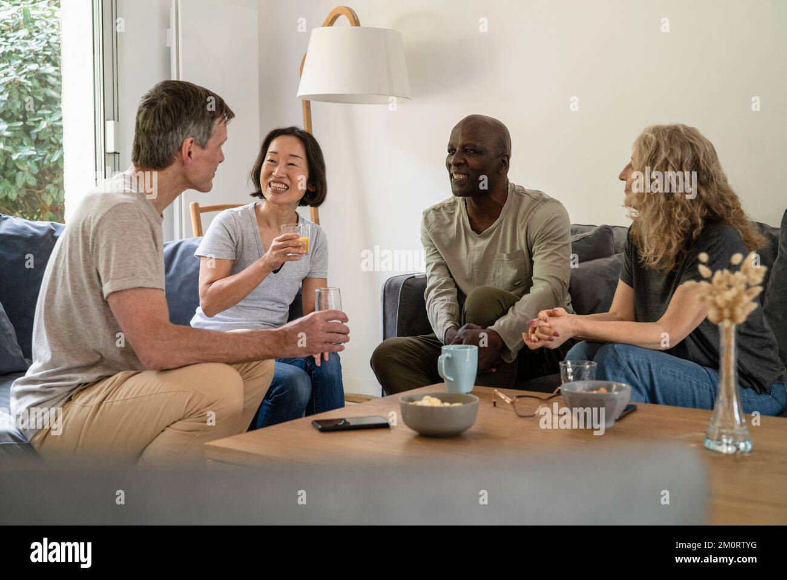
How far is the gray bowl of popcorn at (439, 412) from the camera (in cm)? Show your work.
Opposite edges: (400, 413), (478, 413)
Real span ≈ 13.0 cm
Span in pixels = 478 − 400 = 78 px
Focal length ≈ 800 px
Depth = focal length × real span ÷ span in pixels = 800 × 13.0 ÷ 78 = 133.3 cm
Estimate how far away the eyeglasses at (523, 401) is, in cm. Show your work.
Opposite edges: (494, 396), (560, 393)
Real span ≈ 13.5 cm
Span in pixels = √((560 − 494)² + (396 − 393)²) = 66 px
Depth = focal length × real span ÷ span in pixels = 800 × 13.5 ÷ 66 = 163.6 cm
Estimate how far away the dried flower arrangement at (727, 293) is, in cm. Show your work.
Opposite edges: (737, 253), (737, 325)
Real span ≈ 10.6 cm
Span in pixels = 325 − 253 = 72 px
Depth = focal length × real span ÷ span in pixels = 800 × 10.6 ÷ 72 = 117.8 cm
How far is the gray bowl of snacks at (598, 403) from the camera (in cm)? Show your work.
Opposite edges: (560, 393), (631, 393)
Real span ≈ 12.4 cm
Span in pixels = 631 − 560 = 71 px
Depth = focal length × real span ÷ span in pixels = 800 × 12.4 ÷ 71 = 139.7 cm
